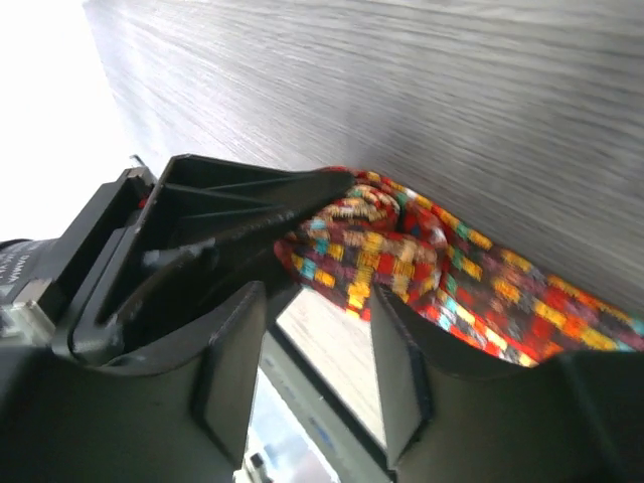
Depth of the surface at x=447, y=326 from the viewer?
around 16.0 cm
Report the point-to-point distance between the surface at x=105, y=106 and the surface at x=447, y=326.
around 70.1 cm
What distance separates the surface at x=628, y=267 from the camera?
around 10.7 cm
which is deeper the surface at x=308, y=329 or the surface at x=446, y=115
the surface at x=308, y=329
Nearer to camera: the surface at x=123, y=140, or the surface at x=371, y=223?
the surface at x=371, y=223
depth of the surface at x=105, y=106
around 65.8 cm
